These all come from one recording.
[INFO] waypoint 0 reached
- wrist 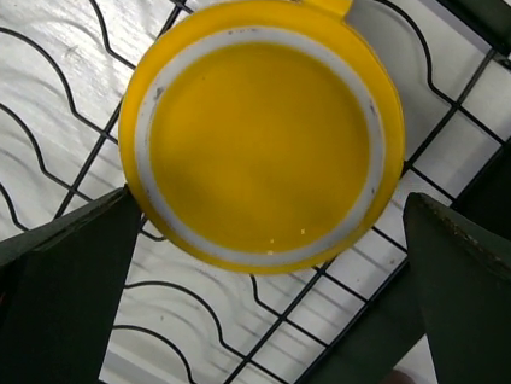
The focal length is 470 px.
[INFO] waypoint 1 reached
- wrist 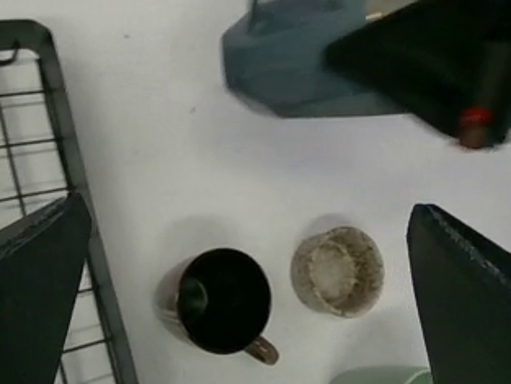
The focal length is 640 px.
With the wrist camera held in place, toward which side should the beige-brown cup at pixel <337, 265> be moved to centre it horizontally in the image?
Left.
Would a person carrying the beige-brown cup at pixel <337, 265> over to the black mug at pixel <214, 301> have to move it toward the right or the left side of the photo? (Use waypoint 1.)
Left.
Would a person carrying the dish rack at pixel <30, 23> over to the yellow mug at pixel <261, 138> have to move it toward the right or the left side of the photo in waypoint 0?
Right.
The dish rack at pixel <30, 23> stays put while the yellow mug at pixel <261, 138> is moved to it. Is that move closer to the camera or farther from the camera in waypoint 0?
Farther.
